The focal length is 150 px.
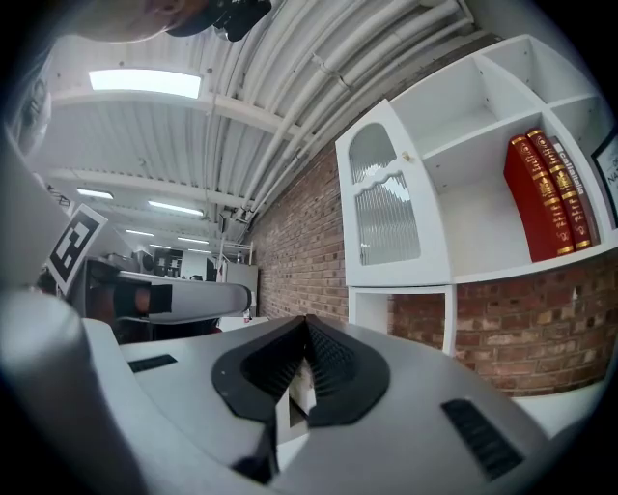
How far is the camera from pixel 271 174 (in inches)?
65.37

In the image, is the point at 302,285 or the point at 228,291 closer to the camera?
the point at 228,291

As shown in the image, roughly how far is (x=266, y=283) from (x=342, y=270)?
1472 millimetres

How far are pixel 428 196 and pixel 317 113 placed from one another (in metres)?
1.162

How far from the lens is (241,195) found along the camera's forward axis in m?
2.735

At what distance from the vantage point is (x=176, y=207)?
86.53 inches

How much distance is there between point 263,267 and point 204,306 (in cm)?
230.0

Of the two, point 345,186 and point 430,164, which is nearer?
point 430,164

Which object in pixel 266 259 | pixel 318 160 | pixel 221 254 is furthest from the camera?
pixel 221 254

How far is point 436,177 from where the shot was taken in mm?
345

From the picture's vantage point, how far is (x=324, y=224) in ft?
3.678

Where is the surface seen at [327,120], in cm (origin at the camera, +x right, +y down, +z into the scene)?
(15.3, -107.4, 102.4)

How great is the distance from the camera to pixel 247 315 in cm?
147.5

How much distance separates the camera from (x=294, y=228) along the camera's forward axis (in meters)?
1.546

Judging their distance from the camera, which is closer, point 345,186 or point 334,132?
point 345,186

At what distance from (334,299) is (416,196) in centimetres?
79.3

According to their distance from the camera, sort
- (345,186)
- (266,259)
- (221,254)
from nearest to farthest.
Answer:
(345,186) < (266,259) < (221,254)

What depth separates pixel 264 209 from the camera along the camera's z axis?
2.726 metres

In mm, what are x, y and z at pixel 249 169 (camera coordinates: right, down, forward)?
(-944, -1183, 2037)

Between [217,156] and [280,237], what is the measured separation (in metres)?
1.510

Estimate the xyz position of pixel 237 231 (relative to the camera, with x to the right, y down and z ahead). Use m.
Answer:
(-2.005, -0.378, 3.755)

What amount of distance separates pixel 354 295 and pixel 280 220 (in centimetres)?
164.6

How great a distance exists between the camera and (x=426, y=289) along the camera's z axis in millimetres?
273
